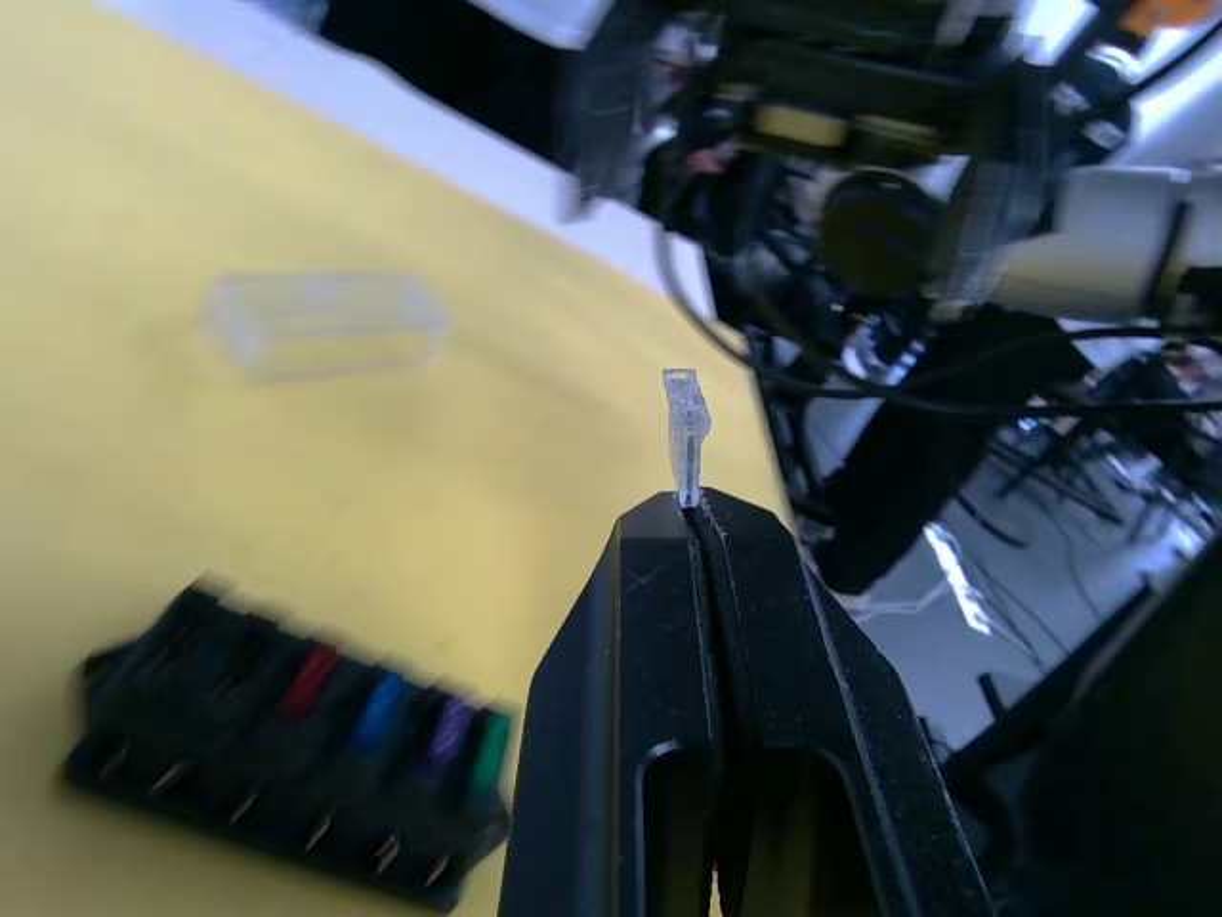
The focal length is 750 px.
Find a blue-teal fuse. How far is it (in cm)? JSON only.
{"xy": [379, 715], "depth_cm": 16.3}
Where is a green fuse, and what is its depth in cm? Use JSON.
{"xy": [489, 759], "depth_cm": 16.9}
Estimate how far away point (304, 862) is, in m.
0.159
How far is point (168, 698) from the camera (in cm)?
14.5
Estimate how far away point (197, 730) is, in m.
0.147
